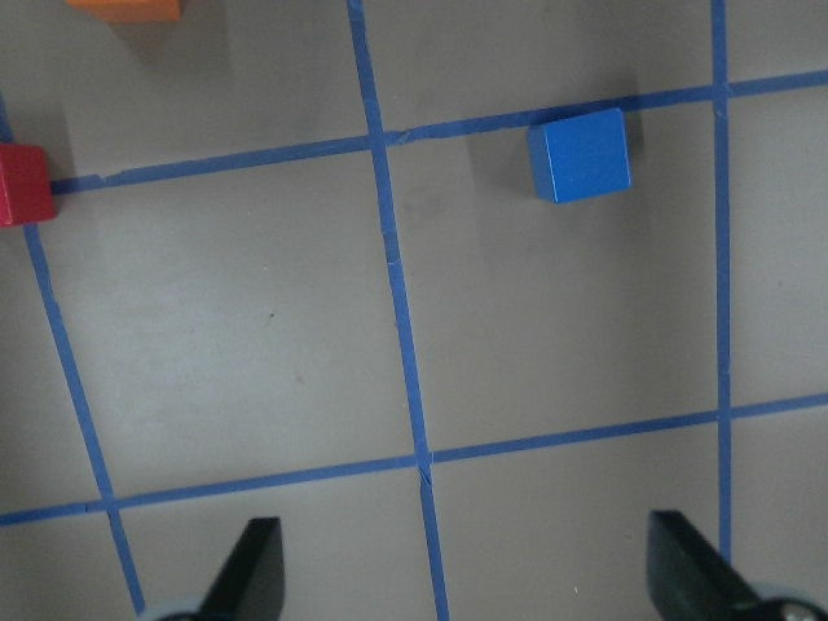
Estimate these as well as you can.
Need to know: does aligning with the blue block at pixel (x=578, y=152) require a leftward move of the jaws? True or false?
Answer:
false
From the camera, how far is the red block at pixel (x=27, y=201), in cm? Reply in plain English.
Answer:
38.2 centimeters or so.
Should the hand be moved left or right to match up with the red block at pixel (x=27, y=201)? Reply in plain English.
Answer:
Left for the red block at pixel (x=27, y=201).
In this picture, how far from the camera is the blue block at pixel (x=578, y=152), in cm? Reply in plain English.
Answer:
Looks like 36.9 centimeters.
